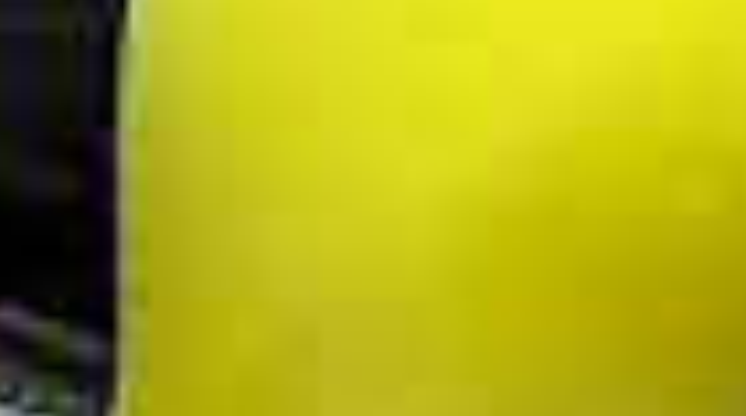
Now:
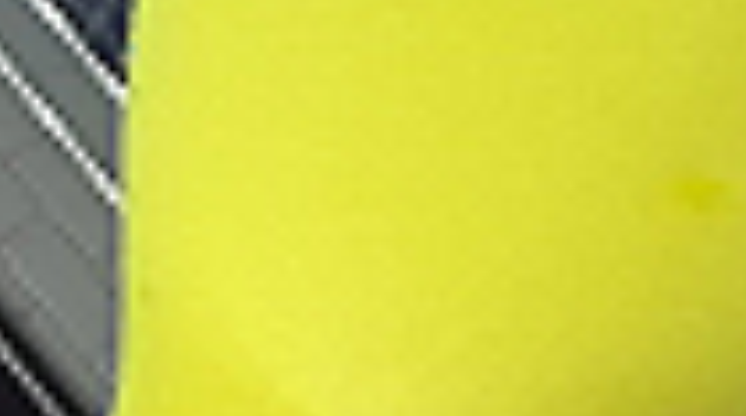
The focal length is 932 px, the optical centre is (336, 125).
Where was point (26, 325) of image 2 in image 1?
out of view
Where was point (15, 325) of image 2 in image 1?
out of view
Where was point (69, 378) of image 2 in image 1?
out of view
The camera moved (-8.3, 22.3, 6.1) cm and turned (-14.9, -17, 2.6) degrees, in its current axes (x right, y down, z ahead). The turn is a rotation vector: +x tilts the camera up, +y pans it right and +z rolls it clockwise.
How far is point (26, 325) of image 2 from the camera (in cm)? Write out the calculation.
In image 1: out of view, so can't triangulate
Depth ≈ 95.1 cm
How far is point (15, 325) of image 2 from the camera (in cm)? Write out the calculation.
In image 1: out of view, so can't triangulate
Depth ≈ 93.7 cm
